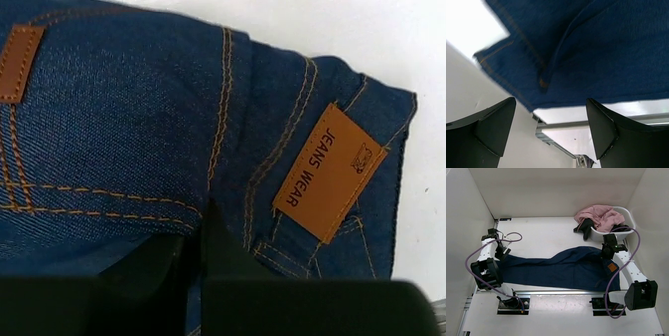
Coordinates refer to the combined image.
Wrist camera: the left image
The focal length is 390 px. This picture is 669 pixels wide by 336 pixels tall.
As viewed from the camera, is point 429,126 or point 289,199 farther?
point 429,126

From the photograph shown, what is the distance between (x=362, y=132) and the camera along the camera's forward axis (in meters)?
0.227

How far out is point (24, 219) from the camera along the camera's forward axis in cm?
11.9

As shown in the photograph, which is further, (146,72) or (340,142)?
(340,142)

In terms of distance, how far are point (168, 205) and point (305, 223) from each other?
4.93 inches

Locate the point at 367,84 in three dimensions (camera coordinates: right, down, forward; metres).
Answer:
(0.083, -0.048, 0.225)

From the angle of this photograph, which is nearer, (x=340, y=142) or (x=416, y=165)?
(x=340, y=142)

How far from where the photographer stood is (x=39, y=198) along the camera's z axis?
0.119 m

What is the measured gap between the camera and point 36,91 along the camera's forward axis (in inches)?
5.14

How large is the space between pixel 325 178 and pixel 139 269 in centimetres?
16.5

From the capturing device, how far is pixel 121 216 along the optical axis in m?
0.120

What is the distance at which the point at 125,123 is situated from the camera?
0.427 ft

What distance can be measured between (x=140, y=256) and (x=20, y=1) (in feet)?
0.416

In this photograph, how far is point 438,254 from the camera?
0.976 feet

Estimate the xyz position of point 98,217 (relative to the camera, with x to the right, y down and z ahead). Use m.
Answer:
(-0.038, 0.015, 0.120)

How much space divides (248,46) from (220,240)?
127 millimetres

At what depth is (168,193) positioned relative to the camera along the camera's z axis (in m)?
0.126
